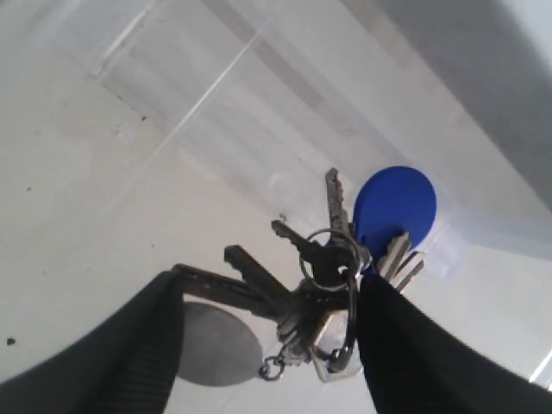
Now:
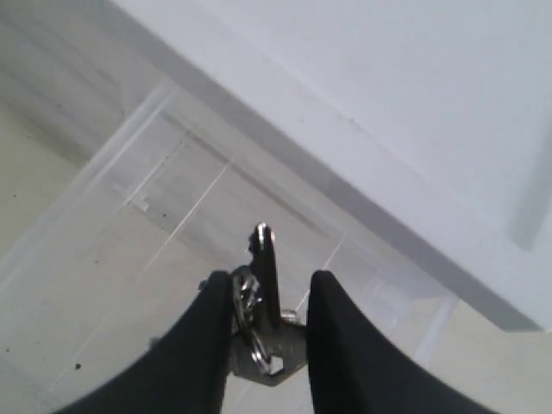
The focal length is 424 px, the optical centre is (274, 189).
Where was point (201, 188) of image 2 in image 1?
[174, 38]
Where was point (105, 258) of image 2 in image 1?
[37, 128]
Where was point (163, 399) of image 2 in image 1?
on the gripper
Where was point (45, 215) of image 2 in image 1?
out of view
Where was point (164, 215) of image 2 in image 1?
[121, 73]
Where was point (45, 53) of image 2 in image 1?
out of view
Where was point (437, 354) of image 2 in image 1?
[425, 256]
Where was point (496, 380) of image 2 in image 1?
[474, 282]
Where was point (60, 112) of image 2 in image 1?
out of view
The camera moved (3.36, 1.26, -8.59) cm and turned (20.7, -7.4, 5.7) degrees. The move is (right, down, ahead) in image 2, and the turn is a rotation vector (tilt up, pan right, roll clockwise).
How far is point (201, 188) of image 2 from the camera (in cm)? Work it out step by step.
In image 1: (174, 38)
Lens distortion: small
Corrected for the turn = (174, 38) rotated by (-20.7, 7.4, -5.7) degrees = (229, 206)
Shift in x = 229 - 201 = 28 px
Pixels from centre = 229 - 274 = -45 px
Depth = (focal length × move right - pixels from centre × move ahead) / shift = (424 × 3.36 - (-45) × (-8.59)) / 28 = (1424.64 - 386.55) / 28 = 1038.09 / 28 = 37.1 cm
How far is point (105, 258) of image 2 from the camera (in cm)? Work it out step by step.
In image 1: (37, 128)
Lens distortion: small
Corrected for the turn = (37, 128) rotated by (-20.7, 7.4, -5.7) degrees = (103, 303)
Shift in y = 303 - 258 = 45 px
Pixels from centre = 303 - 189 = 114 px
Depth = (focal length × move down - pixels from centre × move ahead) / shift = (424 × 1.26 - 114 × (-8.59)) / 45 = (534.24 - (-979.26)) / 45 = 1513.5 / 45 = 33.6 cm
